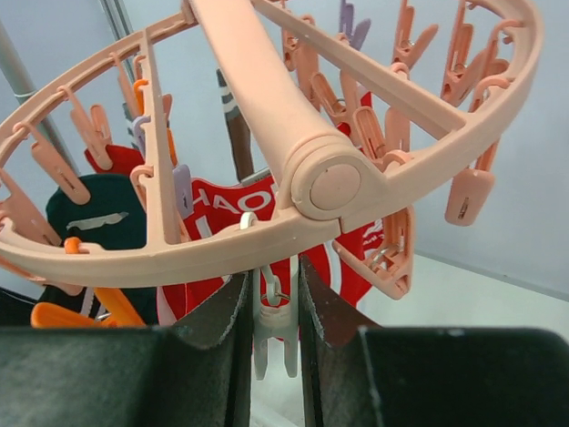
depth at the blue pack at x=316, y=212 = not found
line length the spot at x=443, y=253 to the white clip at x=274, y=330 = 610 millimetres
